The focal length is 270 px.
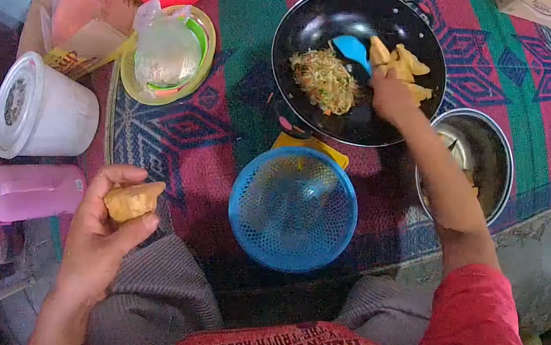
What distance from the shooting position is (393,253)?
0.554m

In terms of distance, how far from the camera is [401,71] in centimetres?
50.3

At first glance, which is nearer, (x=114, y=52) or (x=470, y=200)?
(x=470, y=200)

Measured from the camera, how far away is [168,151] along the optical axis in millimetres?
592

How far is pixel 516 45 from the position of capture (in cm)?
50.1

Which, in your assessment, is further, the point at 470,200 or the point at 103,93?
the point at 103,93

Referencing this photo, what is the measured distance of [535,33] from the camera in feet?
1.566

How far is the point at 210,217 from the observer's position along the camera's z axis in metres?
0.592

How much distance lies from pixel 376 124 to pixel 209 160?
37.1 centimetres

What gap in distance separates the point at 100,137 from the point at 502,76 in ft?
3.559

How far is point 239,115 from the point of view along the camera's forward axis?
1.893 feet

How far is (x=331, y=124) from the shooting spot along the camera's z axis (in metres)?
0.570

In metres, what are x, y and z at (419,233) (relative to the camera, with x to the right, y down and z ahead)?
(0.327, 0.141, 0.547)

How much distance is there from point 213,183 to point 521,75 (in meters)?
0.889

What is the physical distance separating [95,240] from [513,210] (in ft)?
2.788

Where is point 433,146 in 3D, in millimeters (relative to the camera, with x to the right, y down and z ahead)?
(213, -36, 323)

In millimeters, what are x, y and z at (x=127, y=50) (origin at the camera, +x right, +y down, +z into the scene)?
(-362, -288, 534)

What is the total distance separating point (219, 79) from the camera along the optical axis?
1.910 feet

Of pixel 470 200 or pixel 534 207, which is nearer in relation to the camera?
pixel 470 200

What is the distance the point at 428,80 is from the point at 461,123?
0.128m

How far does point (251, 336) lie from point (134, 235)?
0.164 meters
